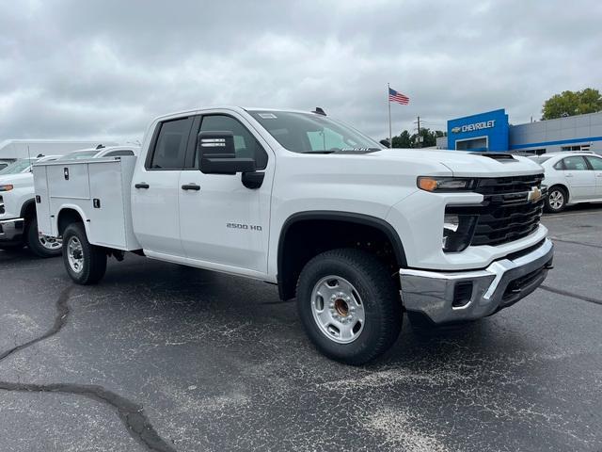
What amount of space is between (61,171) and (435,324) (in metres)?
5.16

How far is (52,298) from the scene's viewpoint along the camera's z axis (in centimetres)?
609

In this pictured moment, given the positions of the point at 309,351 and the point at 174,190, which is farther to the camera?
the point at 174,190

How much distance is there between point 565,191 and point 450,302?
11.5 m

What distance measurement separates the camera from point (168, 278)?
23.1 feet

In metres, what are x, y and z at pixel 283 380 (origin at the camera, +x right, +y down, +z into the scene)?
(-0.12, 1.11, 3.67)

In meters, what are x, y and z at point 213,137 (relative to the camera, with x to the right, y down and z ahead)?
(-0.67, -0.67, 3.91)

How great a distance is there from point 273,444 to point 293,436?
5.5 inches

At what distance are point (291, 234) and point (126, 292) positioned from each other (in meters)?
3.16

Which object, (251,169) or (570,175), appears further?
(570,175)

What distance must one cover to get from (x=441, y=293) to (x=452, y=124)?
38.2 metres

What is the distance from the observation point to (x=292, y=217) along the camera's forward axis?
3.89m

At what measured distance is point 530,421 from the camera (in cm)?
303

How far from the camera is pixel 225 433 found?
9.87ft

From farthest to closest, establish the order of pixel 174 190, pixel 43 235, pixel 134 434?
pixel 43 235
pixel 174 190
pixel 134 434

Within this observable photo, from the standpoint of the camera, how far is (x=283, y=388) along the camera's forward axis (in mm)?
3551

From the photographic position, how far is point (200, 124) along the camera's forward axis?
495cm

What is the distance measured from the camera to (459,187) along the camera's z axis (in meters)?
3.27

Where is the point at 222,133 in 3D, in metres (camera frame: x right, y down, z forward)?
(-0.61, -0.71, 3.94)

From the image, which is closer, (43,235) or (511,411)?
(511,411)

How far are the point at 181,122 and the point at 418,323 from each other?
3161 millimetres

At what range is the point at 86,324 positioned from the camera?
506cm

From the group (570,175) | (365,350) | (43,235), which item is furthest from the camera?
(570,175)
